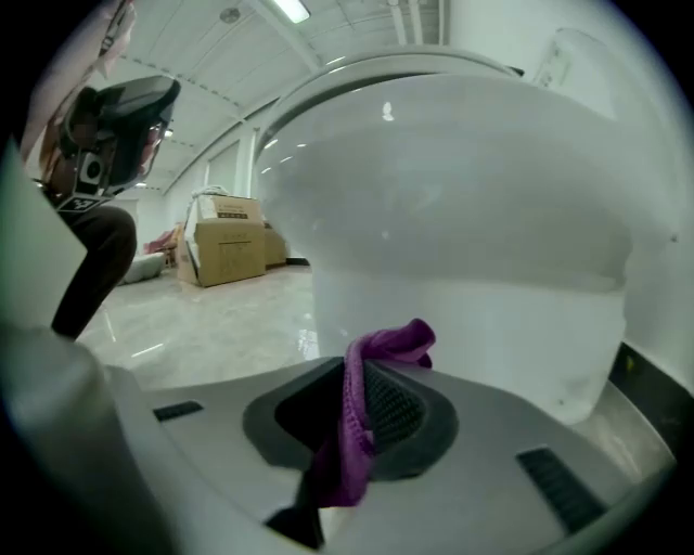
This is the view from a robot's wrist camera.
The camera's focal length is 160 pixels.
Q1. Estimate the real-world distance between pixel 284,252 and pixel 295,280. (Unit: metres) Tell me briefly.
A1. Around 0.86 m.

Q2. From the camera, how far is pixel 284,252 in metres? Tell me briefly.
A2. Depth: 1.86 m.

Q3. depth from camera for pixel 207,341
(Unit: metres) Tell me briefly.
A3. Looks like 0.36 m.

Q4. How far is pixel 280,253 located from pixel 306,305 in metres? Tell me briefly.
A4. Around 1.35 m, point to point.

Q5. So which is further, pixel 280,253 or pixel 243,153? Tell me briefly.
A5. pixel 243,153

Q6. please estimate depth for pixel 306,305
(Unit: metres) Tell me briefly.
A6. Depth: 0.69 m.

